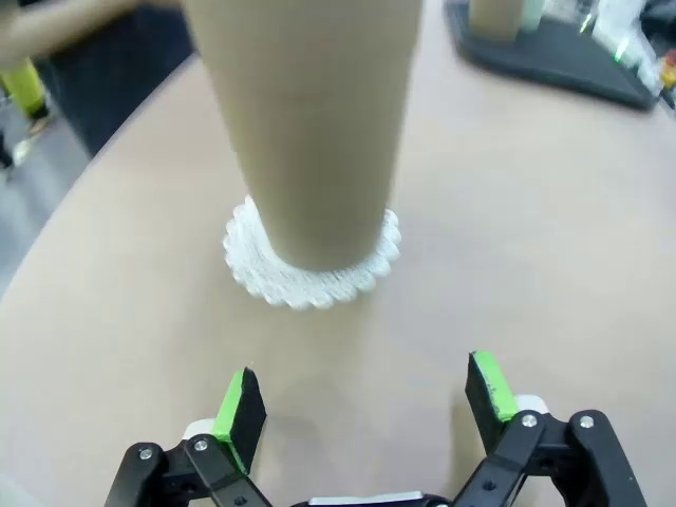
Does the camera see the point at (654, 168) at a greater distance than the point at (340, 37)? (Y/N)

Y

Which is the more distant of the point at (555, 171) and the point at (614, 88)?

the point at (614, 88)

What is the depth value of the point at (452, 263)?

roughly 19.9 cm

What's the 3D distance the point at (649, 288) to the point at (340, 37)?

roughly 22.5 cm

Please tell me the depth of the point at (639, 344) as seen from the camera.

roughly 16.0 cm

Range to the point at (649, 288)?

roughly 17.9 cm

